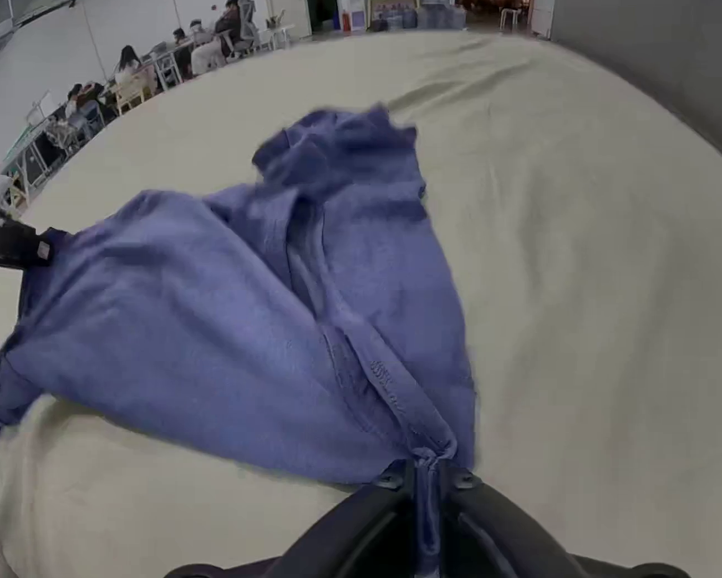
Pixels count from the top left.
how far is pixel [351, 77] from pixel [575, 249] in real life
about 48.4 cm
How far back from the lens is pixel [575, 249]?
about 17.5 cm
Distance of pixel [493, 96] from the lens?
about 36.0 cm
